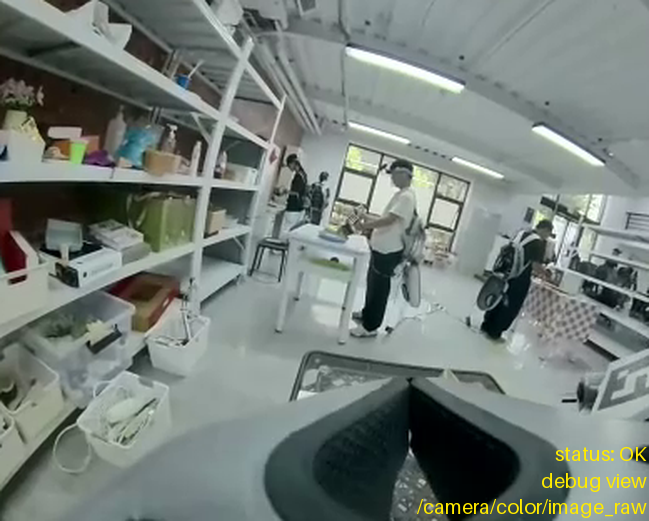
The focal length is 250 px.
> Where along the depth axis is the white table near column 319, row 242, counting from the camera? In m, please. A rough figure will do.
1.8 metres
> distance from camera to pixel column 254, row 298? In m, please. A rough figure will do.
2.6 metres
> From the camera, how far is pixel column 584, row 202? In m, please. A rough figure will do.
3.2 metres
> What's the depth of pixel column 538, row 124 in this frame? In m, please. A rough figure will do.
1.9 metres
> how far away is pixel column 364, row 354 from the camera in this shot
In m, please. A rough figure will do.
1.9 metres
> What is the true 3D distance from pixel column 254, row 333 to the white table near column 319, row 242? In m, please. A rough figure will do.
0.9 metres
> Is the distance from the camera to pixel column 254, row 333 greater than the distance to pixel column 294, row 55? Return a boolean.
false
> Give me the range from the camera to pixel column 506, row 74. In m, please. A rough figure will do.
1.8 metres
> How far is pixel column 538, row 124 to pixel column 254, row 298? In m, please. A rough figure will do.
3.6 metres
